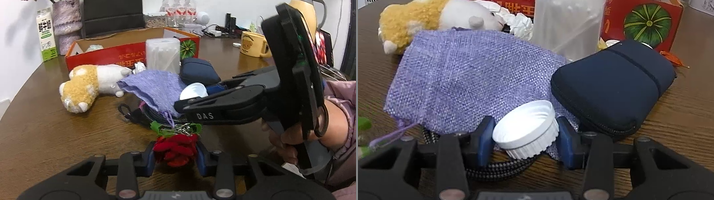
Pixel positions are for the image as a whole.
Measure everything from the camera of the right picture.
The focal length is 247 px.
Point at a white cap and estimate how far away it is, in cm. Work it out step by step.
Position in the image: (526, 132)
Edges: (499, 148), (555, 113)
Apparent size = √((555 − 499)² + (148 − 113)²) = 66 px
True size ≈ 3.4 cm
Depth = focal length × true size / apparent size = 247 × 3.4 / 66 = 12.7 cm
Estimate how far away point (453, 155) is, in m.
0.08
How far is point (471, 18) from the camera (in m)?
0.23
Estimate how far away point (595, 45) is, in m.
0.22
